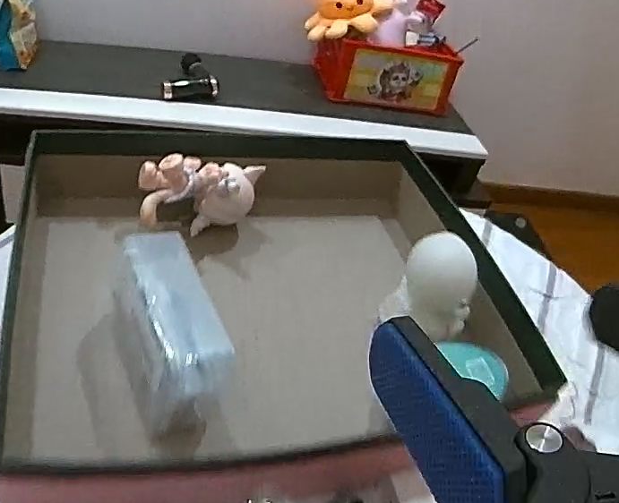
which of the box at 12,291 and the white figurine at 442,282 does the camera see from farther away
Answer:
the white figurine
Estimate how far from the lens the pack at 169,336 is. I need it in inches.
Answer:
9.0in
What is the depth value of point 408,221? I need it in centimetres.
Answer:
42.5cm
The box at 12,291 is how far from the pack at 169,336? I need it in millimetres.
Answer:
82mm
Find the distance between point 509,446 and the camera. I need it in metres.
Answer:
0.081m
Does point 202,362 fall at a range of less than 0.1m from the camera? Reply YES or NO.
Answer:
NO
